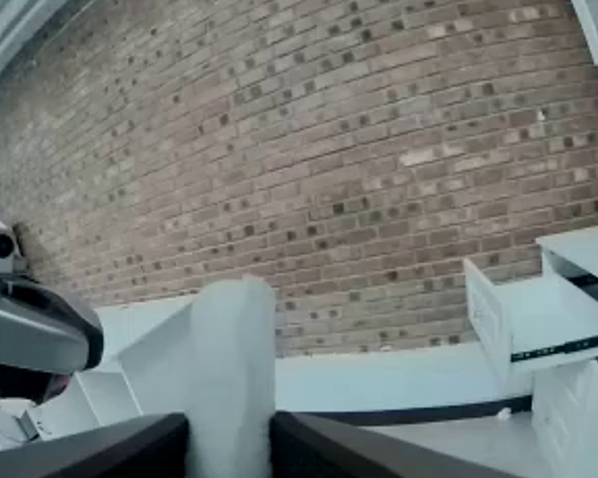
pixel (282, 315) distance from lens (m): 1.35
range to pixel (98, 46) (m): 1.28
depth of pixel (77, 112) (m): 1.38
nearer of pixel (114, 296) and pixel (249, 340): pixel (249, 340)
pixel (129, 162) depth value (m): 1.37
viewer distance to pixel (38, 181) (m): 1.55
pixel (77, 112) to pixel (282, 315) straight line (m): 1.53
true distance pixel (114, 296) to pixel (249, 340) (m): 1.82
